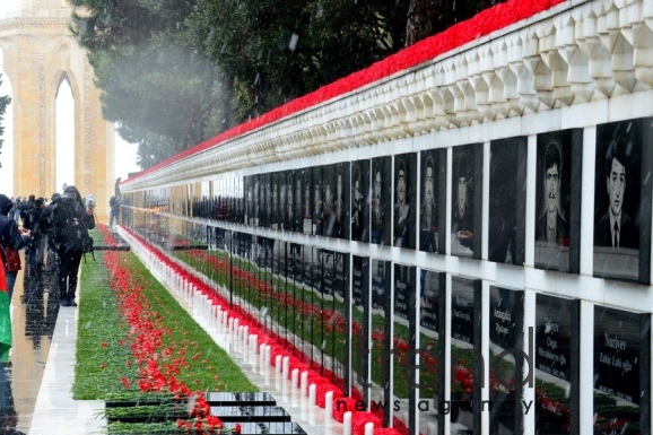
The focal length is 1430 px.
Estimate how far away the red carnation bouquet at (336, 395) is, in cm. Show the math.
Opposite edges: (316, 395), (342, 395)
Real size ≈ 21.6 cm
Apparent size = 342 - 316 = 26 px
Distance from the camera = focal length × real size / apparent size = 1430 × 21.6 / 26 = 1188.0 cm
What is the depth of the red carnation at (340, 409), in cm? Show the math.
Opposite edges: (342, 396), (342, 422)
Real size ≈ 20.8 cm
Apparent size = 422 - 396 = 26 px
Distance from the camera = focal length × real size / apparent size = 1430 × 20.8 / 26 = 1144.0 cm
